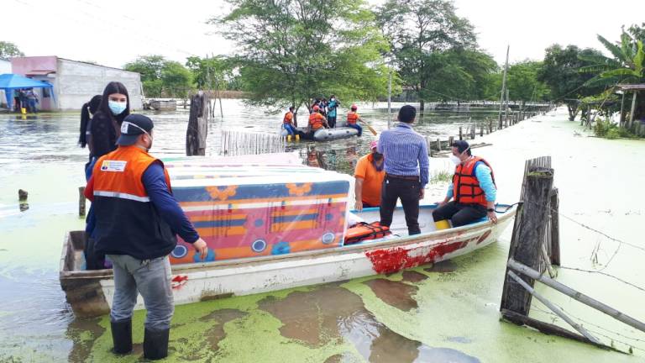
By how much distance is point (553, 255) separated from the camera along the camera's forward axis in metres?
5.33

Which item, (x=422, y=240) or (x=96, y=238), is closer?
(x=96, y=238)

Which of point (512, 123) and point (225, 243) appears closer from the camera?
point (225, 243)

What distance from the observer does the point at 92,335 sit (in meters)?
3.64

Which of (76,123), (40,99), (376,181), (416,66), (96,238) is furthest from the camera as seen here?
(416,66)

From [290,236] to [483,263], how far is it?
275 cm

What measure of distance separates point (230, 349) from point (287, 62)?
25943mm

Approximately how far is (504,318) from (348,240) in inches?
71.7

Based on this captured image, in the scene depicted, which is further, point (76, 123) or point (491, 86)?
point (491, 86)

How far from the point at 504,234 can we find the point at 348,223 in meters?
2.79

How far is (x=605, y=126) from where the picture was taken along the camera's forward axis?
21.3m

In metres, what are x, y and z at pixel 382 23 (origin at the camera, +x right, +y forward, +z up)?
(7.53, 53.50, 19.86)

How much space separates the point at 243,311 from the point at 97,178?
1.93 meters

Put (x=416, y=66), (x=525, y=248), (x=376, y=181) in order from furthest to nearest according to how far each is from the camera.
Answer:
(x=416, y=66), (x=376, y=181), (x=525, y=248)

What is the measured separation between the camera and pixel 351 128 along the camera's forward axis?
22078mm

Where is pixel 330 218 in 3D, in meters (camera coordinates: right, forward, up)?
(0.08, 4.51, -0.39)

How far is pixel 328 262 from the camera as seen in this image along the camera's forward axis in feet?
14.9

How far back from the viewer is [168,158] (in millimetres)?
5125

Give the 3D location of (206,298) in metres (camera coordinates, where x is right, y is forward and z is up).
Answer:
(-1.13, 4.16, -1.14)

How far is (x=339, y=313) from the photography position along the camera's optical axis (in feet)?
13.7

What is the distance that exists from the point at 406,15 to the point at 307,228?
53.7m

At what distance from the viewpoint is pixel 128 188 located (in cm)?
279

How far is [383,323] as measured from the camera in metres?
4.01
